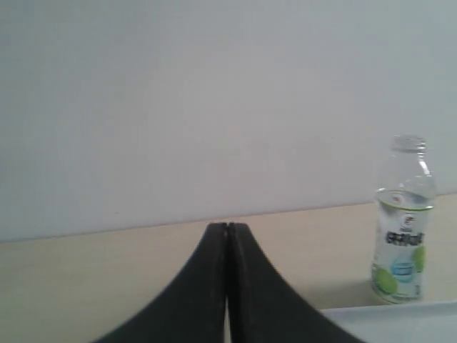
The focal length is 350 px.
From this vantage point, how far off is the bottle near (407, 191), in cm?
43.8 centimeters or so.
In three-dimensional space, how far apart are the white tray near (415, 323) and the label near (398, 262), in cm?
Approximately 7.5 centimeters.
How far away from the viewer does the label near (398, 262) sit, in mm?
That's 458 millimeters.
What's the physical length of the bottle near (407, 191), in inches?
Maybe 8.8 inches.
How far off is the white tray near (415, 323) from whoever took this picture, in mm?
I'd estimate 444 millimeters.
